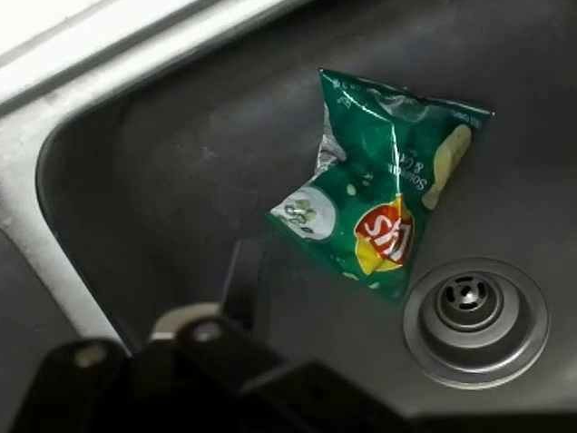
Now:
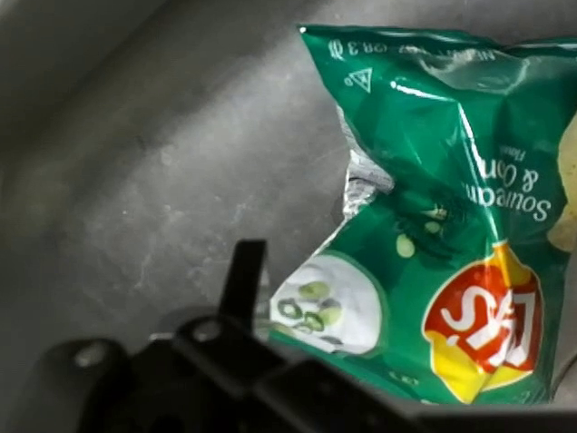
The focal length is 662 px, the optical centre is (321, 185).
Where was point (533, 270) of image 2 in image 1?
[412, 214]
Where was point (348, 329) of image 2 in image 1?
[318, 224]
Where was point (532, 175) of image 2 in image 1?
[420, 165]
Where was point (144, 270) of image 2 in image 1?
[182, 182]
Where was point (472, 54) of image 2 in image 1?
[402, 98]
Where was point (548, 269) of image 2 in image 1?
[419, 215]
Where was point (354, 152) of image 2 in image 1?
[325, 136]
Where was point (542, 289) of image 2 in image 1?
[415, 225]
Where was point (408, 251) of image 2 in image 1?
[352, 192]
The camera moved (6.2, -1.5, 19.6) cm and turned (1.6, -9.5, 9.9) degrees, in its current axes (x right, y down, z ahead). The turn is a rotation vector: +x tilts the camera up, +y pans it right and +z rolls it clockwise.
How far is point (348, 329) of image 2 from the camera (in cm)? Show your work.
Match in image 1: (318, 224)
Lens distortion: small
Corrected for the turn = (318, 224) rotated by (-1.6, 9.5, -9.9) degrees = (437, 234)
Disparity in y = 234 − 329 = -95 px
Pixels from centre = 234 − 185 = 49 px
Depth = (focal length × move down − pixels from centre × move ahead) ÷ disparity = (662 × (-1.5) − 49 × 19.6) ÷ (-95) = (-993 − 960.4) ÷ (-95) = -1953.4 ÷ (-95) = 20.6 cm
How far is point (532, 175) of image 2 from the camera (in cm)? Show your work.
Match in image 1: (420, 165)
Lens distortion: small
Corrected for the turn = (420, 165) rotated by (-1.6, 9.5, -9.9) degrees = (532, 156)
Disparity in y = 156 − 175 = -19 px
Pixels from centre = 156 − 185 = -29 px
Depth = (focal length × move down − pixels from centre × move ahead) ÷ disparity = (662 × (-1.5) − (-29) × 19.6) ÷ (-19) = (-993 − (-568.4)) ÷ (-19) = -424.6 ÷ (-19) = 22.3 cm
